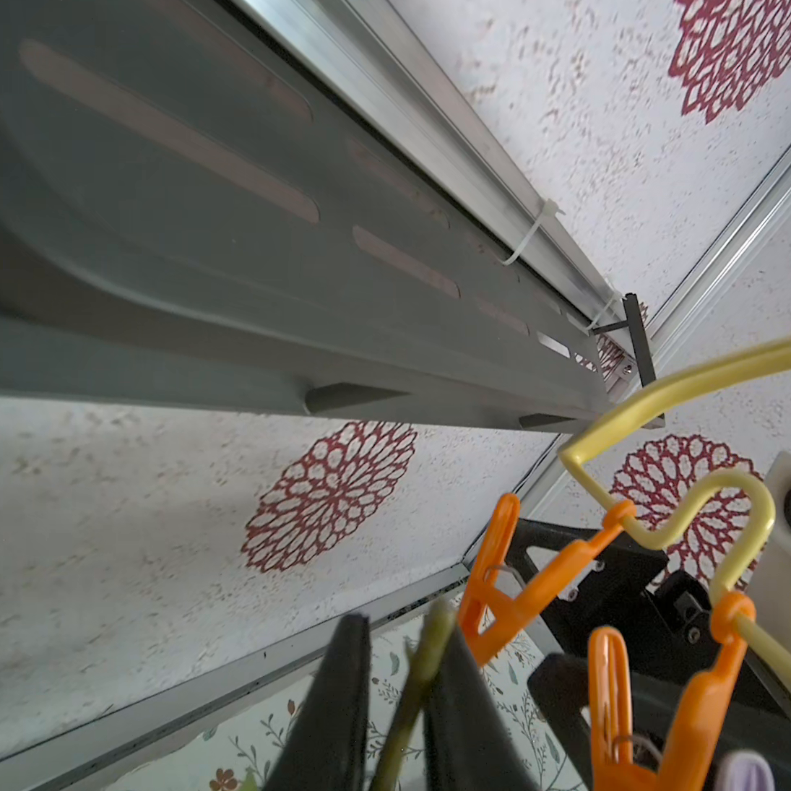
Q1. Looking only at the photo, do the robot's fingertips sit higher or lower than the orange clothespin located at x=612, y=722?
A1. Higher.

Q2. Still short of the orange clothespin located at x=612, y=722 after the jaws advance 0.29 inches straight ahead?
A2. Yep.

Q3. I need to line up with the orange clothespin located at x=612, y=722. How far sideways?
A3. 2.3 inches to the right.

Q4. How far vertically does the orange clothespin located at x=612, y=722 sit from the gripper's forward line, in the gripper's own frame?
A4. 2.4 inches down.

